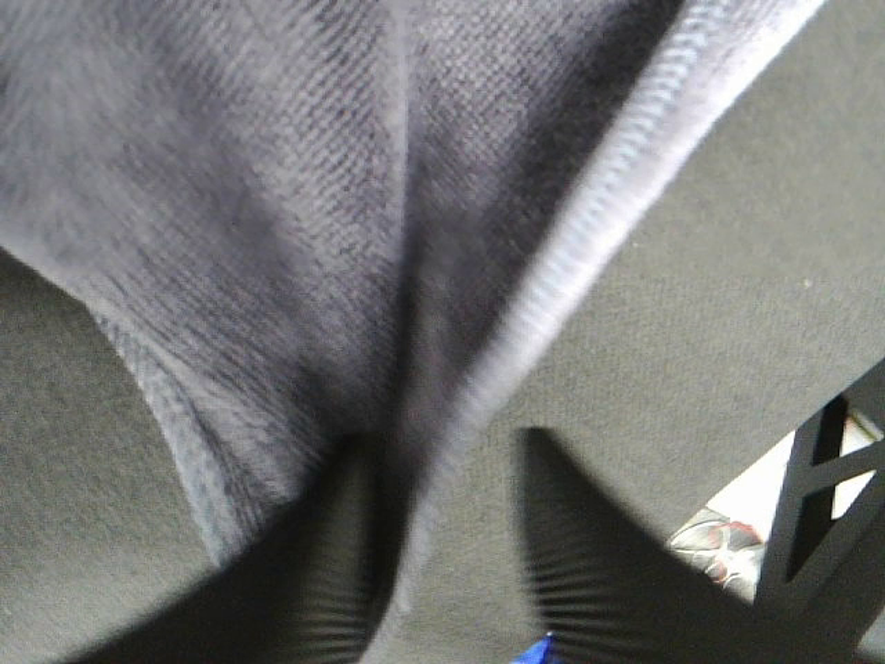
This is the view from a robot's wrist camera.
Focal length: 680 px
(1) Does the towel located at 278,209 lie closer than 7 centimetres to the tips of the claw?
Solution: Yes.
